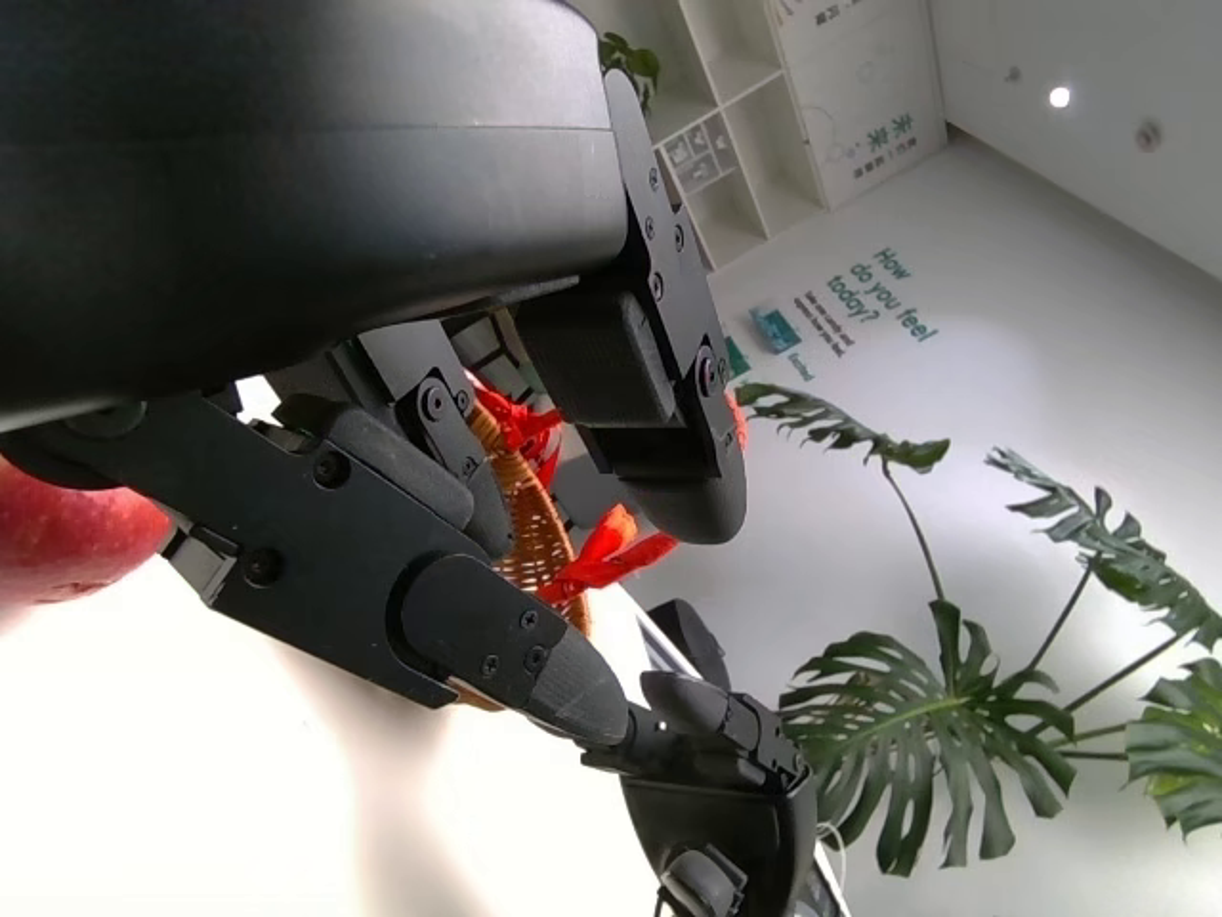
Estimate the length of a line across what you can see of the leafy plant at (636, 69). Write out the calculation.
Physical span ≈ 33.5 cm
Opposite edges: (603, 37), (655, 87)
Span in the image = sqrt((655 - 603)^2 + (87 - 37)^2) = 72 px
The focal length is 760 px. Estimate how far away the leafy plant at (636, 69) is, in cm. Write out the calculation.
Depth = focal length * physical span / span in the image = 760 * 33.5 / 72 = 353.6 cm
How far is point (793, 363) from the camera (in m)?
3.536
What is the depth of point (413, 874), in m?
0.336
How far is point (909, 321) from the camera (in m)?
3.349
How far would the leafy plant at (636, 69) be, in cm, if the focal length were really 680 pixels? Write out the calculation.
Depth = focal length * physical span / span in the image = 680 * 33.5 / 72 = 316.4 cm
